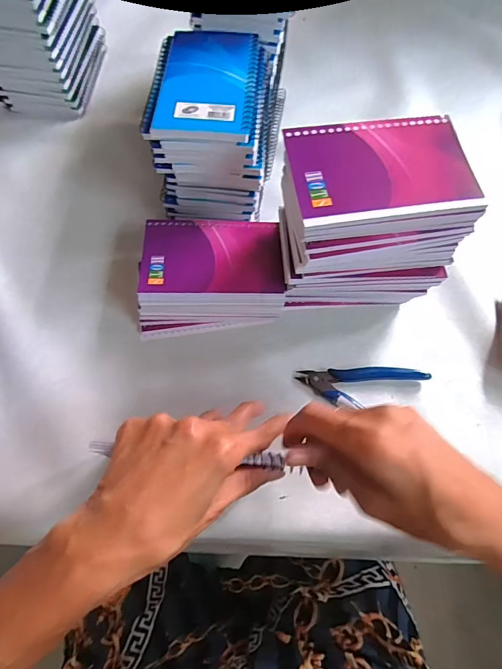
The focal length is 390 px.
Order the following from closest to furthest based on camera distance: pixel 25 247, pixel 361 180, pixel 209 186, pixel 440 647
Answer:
pixel 361 180
pixel 209 186
pixel 25 247
pixel 440 647

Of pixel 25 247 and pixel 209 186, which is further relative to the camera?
pixel 25 247

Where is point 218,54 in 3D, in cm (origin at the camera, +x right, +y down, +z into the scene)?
(-3.0, -26.0, 36.5)

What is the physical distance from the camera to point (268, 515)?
1.046 feet

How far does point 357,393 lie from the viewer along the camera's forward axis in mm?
357

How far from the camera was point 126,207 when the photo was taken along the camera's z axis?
43.7 centimetres

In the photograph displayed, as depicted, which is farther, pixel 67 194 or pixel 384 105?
pixel 384 105

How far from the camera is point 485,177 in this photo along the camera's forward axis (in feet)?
1.59

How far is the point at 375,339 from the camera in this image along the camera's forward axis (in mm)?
384

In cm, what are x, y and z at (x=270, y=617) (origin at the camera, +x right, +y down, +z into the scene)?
(2.1, 31.7, 44.1)

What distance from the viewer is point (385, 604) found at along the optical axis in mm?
419

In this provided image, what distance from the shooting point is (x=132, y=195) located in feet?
1.45

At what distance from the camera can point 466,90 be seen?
51.9 cm

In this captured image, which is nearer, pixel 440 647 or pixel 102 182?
pixel 102 182

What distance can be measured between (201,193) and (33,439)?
0.27 meters

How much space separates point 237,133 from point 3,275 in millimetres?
274

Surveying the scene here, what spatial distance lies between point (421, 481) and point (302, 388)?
6.61 inches

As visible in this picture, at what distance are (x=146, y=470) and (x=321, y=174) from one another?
0.733 feet

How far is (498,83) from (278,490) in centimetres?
58.8

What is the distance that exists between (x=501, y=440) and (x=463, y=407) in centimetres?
4.0

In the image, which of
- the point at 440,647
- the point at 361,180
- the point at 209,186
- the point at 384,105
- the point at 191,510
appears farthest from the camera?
the point at 440,647

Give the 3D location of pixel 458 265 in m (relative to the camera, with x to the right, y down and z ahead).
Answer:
(0.221, -0.074, 0.418)

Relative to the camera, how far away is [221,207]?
15.81 inches
